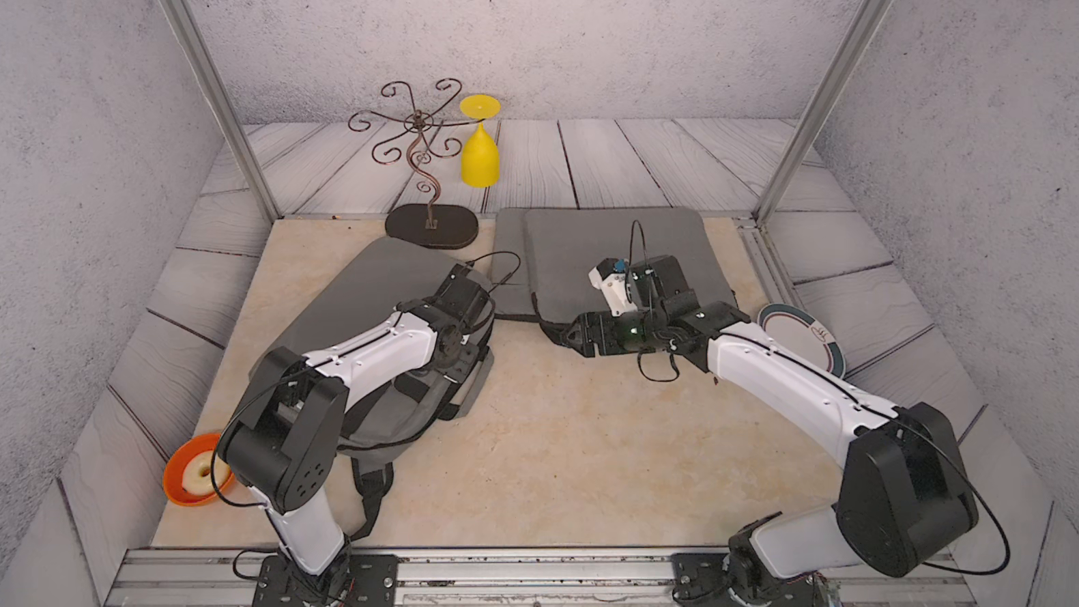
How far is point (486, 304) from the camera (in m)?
0.777
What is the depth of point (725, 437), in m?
0.888
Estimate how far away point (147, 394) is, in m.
0.817
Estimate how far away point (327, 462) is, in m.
0.495
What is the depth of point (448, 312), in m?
0.743
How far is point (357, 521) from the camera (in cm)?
79.7
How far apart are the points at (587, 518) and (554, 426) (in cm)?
15.3
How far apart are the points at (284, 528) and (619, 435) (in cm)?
55.9
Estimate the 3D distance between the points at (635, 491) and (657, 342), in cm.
29.2
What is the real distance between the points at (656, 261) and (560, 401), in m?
0.370
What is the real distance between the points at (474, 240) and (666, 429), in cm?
56.1
